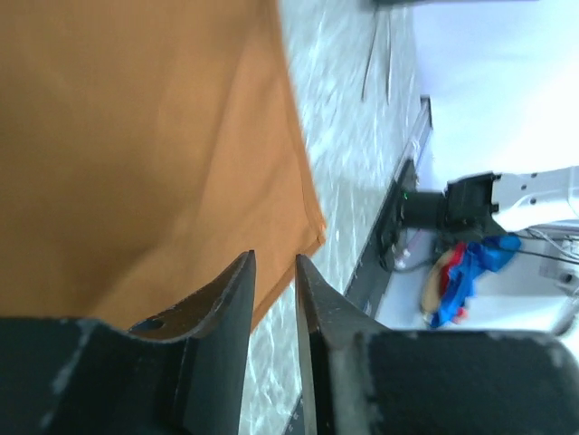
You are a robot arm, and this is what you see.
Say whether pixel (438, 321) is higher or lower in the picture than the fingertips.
Lower
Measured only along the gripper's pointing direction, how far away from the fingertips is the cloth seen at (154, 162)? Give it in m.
0.050 meters
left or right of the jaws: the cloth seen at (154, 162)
Left
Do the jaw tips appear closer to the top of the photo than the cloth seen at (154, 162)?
No
